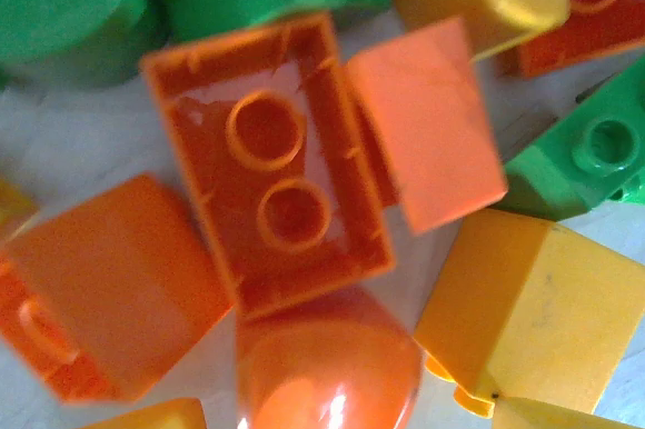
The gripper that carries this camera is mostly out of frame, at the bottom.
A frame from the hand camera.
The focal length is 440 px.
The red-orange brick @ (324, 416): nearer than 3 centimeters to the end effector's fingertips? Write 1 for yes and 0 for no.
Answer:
1
